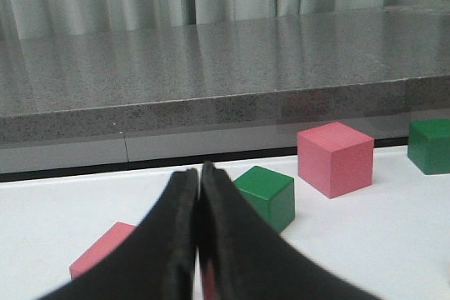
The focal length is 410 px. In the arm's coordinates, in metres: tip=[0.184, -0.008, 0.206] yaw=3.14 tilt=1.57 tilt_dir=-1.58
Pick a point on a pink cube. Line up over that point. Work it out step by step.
Pink cube: pixel (335, 152)
Going straight down, the gripper lands: below the image
Offset right in the image ≈ 0.149 m
Offset up in the image ≈ 0.297 m
Image right, in the arm's axes = (cos(yaw), sin(yaw)) = (cos(3.14), sin(3.14)) = (-1.000, 0.002)
Image up, in the arm's axes = (-sin(yaw), cos(yaw)) = (-0.002, -1.000)
Move = offset right × image right + offset up × image up = 0.149 × (-1.000, 0.002) + 0.297 × (-0.002, -1.000) = (-0.150, -0.297) m
Target = tip + move = (0.184, -0.008) + (-0.150, -0.297) = (0.034, -0.305) m
Distance to move = √((-0.150)² + (-0.297)²) = 0.333 m
Lined up before the move (within 0.02 m)? 0.333 ≥ 0.02, so no
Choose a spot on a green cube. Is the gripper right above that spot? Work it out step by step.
Green cube: pixel (267, 188)
Going straight down, the gripper lands: below the image
Offset right in the image ≈ 0.067 m
Offset up in the image ≈ 0.248 m
Image right, in the arm's axes = (cos(yaw), sin(yaw)) = (cos(3.14), sin(3.14)) = (-1.000, 0.002)
Image up, in the arm's axes = (-sin(yaw), cos(yaw)) = (-0.002, -1.000)
Move = offset right × image right + offset up × image up = 0.067 × (-1.000, 0.002) + 0.248 × (-0.002, -1.000) = (-0.067, -0.248) m
Target = tip + move = (0.184, -0.008) + (-0.067, -0.248) = (0.117, -0.256) m
Distance to move = √((-0.067)² + (-0.248)²) = 0.257 m
Lined up (within 0.02 m)? 0.257 ≥ 0.02, so no
